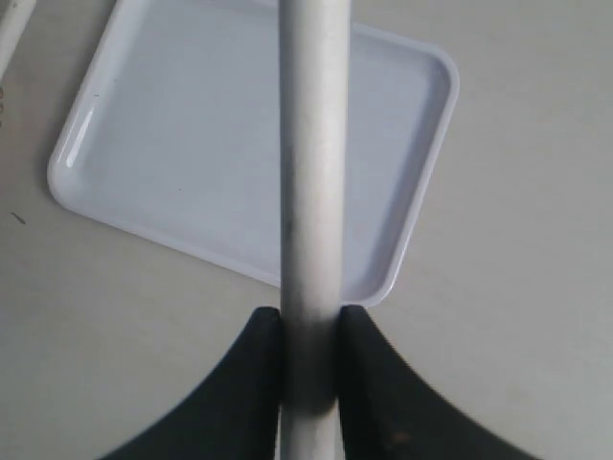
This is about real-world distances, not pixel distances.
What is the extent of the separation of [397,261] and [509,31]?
18.2 centimetres

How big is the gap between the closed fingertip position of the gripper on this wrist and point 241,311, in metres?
0.22

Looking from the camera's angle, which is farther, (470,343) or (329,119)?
(470,343)

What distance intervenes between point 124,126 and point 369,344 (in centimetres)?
31.1

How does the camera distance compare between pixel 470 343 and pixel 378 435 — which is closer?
pixel 378 435

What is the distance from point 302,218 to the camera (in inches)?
3.82

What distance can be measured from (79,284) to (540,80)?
0.35m

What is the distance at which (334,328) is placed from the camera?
4.11 inches

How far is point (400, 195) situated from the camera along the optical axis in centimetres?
32.8

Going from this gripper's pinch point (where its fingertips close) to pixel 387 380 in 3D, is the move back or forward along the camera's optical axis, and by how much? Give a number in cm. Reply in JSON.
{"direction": "back", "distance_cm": 3.8}

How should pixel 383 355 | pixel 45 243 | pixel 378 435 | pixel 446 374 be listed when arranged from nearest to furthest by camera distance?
pixel 378 435
pixel 383 355
pixel 446 374
pixel 45 243

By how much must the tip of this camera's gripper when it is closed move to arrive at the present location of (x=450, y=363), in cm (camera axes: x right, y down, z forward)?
(9.3, 6.5, 19.0)

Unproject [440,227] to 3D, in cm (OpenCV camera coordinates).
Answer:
(9.2, 1.0, 32.3)

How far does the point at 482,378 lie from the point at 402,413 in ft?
0.87

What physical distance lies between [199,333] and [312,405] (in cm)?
24.0

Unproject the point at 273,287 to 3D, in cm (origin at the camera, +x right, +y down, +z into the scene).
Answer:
(-2.2, 5.3, 32.8)

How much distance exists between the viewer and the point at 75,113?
0.35 metres

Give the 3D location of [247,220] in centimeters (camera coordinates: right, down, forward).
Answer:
(-4.1, 0.6, 33.5)

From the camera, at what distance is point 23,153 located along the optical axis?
0.36 m

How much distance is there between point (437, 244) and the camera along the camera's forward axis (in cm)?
32.2

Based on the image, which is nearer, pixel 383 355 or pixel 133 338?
pixel 383 355

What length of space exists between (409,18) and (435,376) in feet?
0.82

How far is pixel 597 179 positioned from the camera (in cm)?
31.7

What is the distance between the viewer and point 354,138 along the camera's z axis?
0.34 meters

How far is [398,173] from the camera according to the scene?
0.33 m

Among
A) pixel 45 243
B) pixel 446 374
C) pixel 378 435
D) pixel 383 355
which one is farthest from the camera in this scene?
pixel 45 243

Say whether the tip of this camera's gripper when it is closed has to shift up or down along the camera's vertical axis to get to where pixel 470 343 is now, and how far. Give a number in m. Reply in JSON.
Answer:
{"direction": "down", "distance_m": 0.052}
